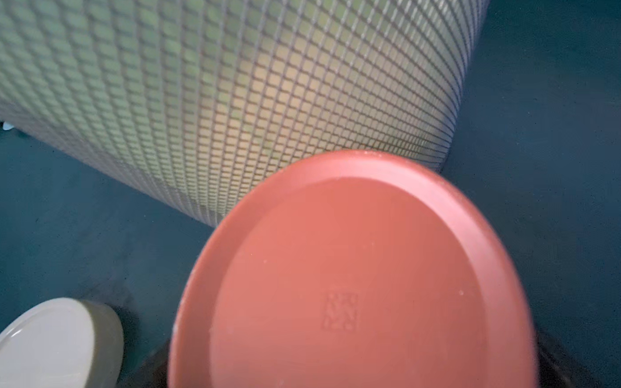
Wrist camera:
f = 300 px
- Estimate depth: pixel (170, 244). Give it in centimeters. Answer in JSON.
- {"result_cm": 23.4}
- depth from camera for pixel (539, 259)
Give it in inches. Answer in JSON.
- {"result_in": 6.1}
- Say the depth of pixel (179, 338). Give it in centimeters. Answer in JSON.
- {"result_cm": 7.5}
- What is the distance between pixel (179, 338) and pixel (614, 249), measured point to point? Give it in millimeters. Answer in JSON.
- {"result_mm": 204}
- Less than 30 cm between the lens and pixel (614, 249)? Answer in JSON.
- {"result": true}
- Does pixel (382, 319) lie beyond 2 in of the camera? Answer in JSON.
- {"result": true}
